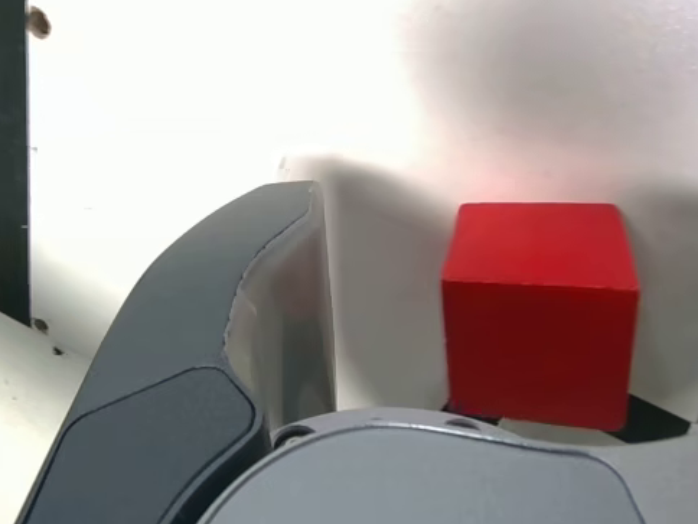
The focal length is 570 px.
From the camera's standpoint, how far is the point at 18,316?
0.245 metres

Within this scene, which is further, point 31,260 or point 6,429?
point 6,429

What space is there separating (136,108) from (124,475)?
0.137 m

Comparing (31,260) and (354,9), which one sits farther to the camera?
(31,260)

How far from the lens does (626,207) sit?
0.482 ft

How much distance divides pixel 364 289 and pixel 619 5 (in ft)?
0.341

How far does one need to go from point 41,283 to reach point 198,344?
0.606 ft

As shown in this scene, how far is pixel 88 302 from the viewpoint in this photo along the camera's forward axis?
0.226 meters

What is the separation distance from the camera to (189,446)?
6.5 centimetres

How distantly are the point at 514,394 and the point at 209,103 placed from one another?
4.54 inches

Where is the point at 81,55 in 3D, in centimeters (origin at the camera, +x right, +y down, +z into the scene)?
(-8.3, -6.4, 16.7)

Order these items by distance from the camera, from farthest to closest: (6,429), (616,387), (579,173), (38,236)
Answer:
1. (6,429)
2. (38,236)
3. (579,173)
4. (616,387)

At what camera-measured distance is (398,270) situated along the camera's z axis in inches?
6.94

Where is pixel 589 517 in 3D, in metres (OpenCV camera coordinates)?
(0.022, 0.023, 0.053)

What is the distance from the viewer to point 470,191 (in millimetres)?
156

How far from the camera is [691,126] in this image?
133 mm

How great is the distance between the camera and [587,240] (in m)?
0.130
